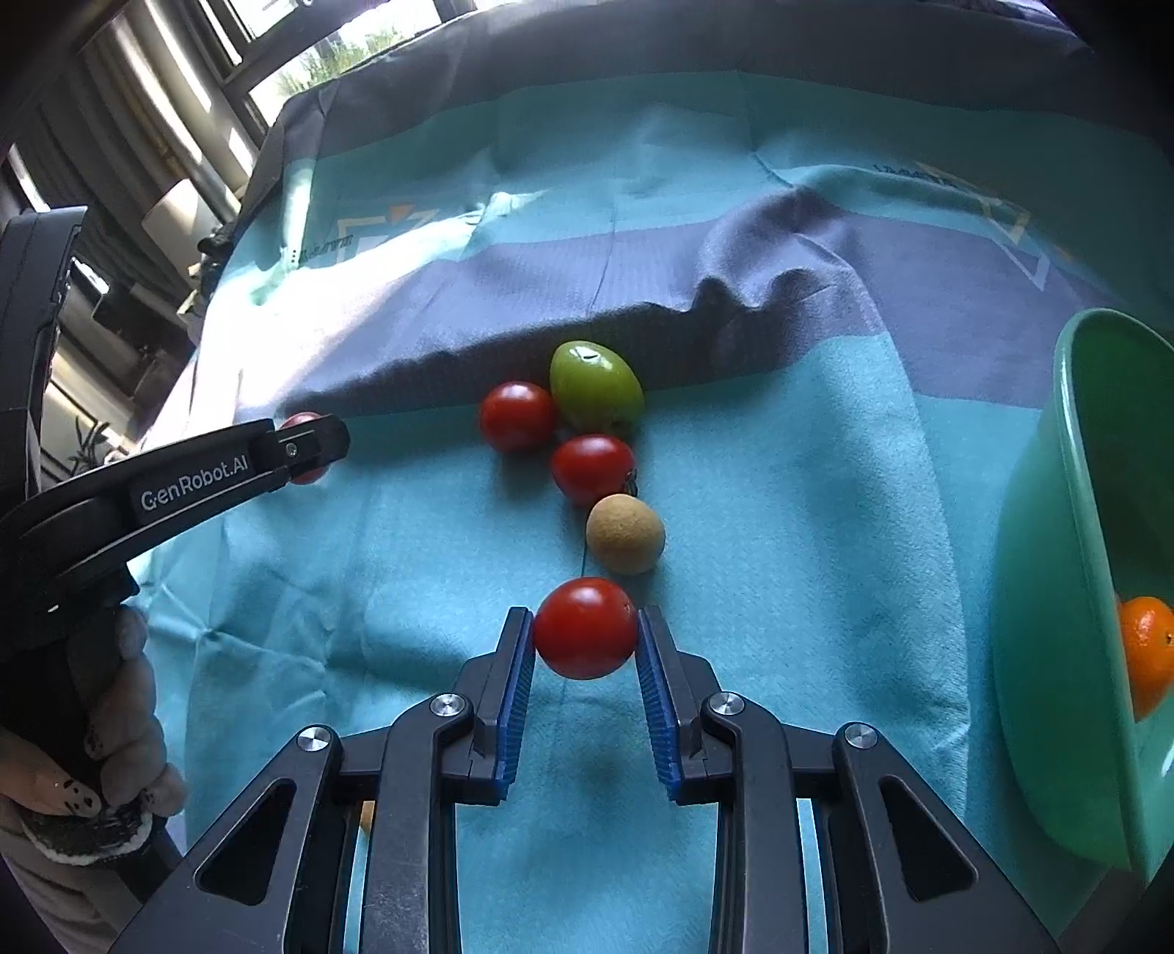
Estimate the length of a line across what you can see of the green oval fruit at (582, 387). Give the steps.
Real size: about 3.7 cm
Edge pixels: (549, 383), (643, 395)
Size in the image = sqrt((643 - 549)^2 + (395 - 383)^2) = 95 px
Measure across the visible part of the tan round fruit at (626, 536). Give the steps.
Real size: about 2.6 cm
Edge pixels: (588, 518), (661, 554)
Size in the image = sqrt((661 - 588)^2 + (554 - 518)^2) = 81 px
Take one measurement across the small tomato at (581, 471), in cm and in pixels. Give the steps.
Real size: about 3.0 cm
Edge pixels: (555, 483), (632, 451)
Size in the image = sqrt((632 - 555)^2 + (483 - 451)^2) = 83 px
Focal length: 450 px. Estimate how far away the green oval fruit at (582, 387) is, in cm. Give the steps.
Depth = focal length * real size / size in the image = 450 * 3.7 / 95 = 17.5 cm
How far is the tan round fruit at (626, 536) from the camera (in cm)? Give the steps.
Depth = focal length * real size / size in the image = 450 * 2.6 / 81 = 14.4 cm
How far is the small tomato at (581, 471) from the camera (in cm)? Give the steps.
Depth = focal length * real size / size in the image = 450 * 3.0 / 83 = 16.3 cm
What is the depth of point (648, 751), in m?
0.125
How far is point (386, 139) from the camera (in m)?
0.346
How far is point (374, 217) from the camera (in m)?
0.371
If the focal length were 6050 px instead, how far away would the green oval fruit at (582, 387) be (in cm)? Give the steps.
Depth = focal length * real size / size in the image = 6050 * 3.7 / 95 = 235.6 cm
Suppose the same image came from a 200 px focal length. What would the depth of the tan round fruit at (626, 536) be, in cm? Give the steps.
Depth = focal length * real size / size in the image = 200 * 2.6 / 81 = 6.4 cm
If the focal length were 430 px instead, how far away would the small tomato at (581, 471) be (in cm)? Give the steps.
Depth = focal length * real size / size in the image = 430 * 3.0 / 83 = 15.5 cm
